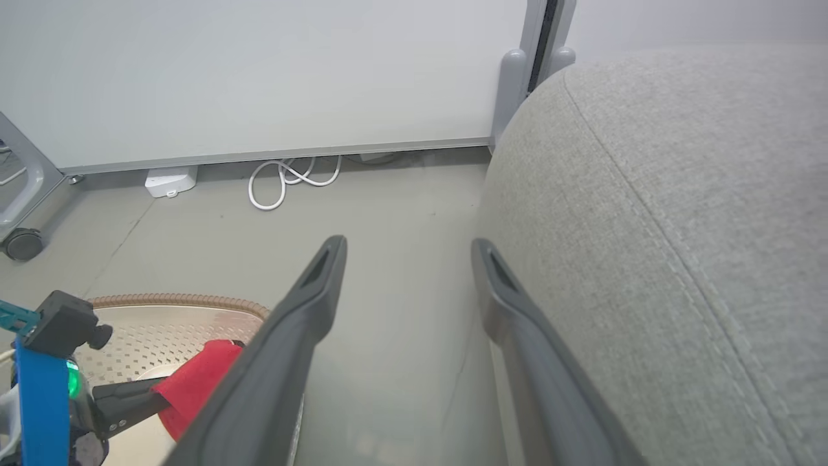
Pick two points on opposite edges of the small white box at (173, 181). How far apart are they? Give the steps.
True size ~ 10.2 cm
Edge pixels: (145, 184), (195, 180)
Size in pixels = sqrt((195 - 145)**2 + (184 - 180)**2) = 50 px
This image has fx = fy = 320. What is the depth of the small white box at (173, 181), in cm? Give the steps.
Distance = focal length * true size / size in pixels = 320 * 10.2 / 50 = 65.3 cm
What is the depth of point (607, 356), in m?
0.14
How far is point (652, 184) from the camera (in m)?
0.15
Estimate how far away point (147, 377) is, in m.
0.41
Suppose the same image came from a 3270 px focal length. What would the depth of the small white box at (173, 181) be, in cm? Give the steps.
Distance = focal length * true size / size in pixels = 3270 * 10.2 / 50 = 667.1 cm
